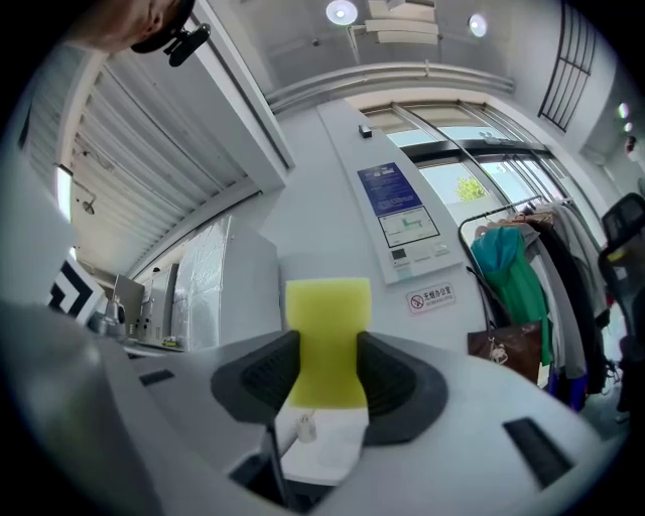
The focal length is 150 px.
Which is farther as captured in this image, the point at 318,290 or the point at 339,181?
the point at 339,181

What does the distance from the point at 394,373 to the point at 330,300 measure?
0.205 ft

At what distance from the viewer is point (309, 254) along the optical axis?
925mm

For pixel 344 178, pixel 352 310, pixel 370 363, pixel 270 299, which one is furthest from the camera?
pixel 344 178

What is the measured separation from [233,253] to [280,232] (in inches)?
21.36

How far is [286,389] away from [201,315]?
583 millimetres

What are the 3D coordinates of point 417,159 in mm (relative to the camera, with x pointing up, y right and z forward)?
(1044, 966, 1316)

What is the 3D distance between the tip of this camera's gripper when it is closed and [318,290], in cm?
2.9

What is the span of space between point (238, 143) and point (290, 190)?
1.812 feet

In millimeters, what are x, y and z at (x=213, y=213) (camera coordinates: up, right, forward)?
(493, -1263, 1423)

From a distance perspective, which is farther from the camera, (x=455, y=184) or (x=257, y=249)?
(x=455, y=184)

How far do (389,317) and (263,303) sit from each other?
0.594 meters

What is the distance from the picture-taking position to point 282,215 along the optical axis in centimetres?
113.1

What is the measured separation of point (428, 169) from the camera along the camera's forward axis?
1.326 meters

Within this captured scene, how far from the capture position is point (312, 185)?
1169mm

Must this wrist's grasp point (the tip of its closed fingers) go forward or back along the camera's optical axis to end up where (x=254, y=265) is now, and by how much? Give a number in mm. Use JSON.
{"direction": "forward", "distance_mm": 552}

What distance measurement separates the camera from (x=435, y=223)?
0.732 m

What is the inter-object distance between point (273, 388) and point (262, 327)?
0.617 m

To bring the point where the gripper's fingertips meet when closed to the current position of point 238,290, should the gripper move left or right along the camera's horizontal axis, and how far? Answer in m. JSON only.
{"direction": "left", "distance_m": 0.331}

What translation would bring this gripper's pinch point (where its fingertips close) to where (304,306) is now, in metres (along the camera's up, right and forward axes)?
(0.016, -0.009, 0.003)

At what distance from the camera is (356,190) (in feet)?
3.211

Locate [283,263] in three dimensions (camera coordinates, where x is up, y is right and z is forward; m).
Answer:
(-0.039, -0.278, 0.953)

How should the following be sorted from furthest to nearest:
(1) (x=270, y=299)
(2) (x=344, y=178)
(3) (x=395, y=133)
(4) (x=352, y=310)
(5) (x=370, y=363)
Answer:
(3) (x=395, y=133), (2) (x=344, y=178), (1) (x=270, y=299), (4) (x=352, y=310), (5) (x=370, y=363)

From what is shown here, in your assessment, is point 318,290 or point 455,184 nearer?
point 318,290

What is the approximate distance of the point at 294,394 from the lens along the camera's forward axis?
0.328 feet

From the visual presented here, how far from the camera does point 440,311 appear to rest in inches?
23.91

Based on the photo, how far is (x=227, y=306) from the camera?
456mm
